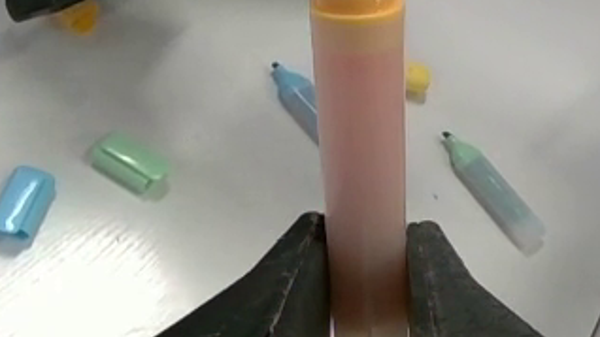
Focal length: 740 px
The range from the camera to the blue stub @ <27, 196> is 397 millimeters.
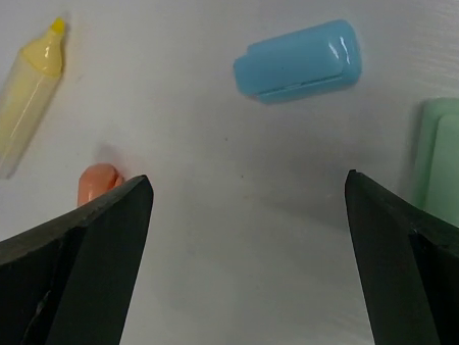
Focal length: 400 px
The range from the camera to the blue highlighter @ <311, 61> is 143 millimeters.
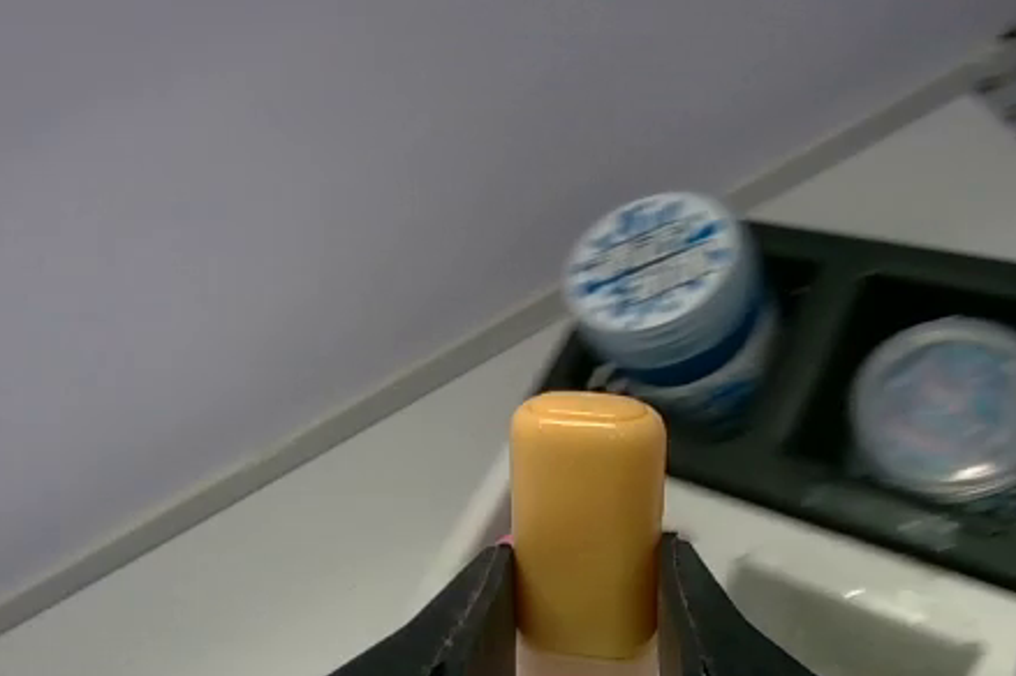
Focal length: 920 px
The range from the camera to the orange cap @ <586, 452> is 132 millimeters.
